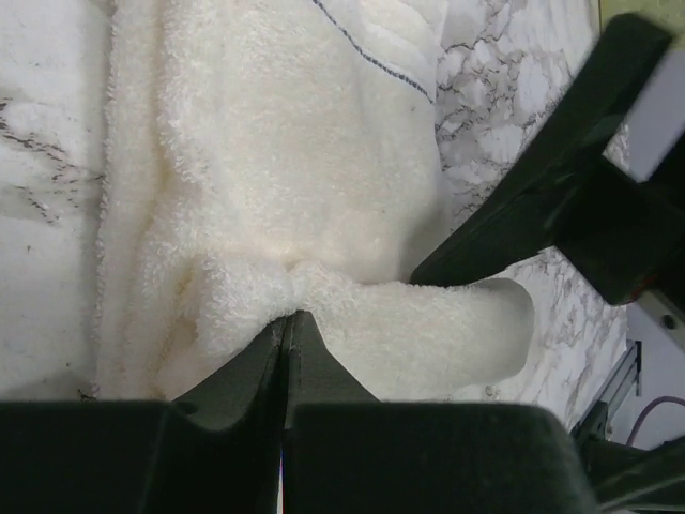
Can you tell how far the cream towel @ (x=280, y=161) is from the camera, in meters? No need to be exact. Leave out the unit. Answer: 0.15
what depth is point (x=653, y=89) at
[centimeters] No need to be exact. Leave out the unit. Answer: 66
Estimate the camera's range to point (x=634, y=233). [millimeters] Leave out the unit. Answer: 186
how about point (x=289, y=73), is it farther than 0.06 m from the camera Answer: Yes
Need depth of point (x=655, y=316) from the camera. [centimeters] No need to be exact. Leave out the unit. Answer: 19
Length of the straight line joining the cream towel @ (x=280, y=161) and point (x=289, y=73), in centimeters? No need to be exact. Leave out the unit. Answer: 3
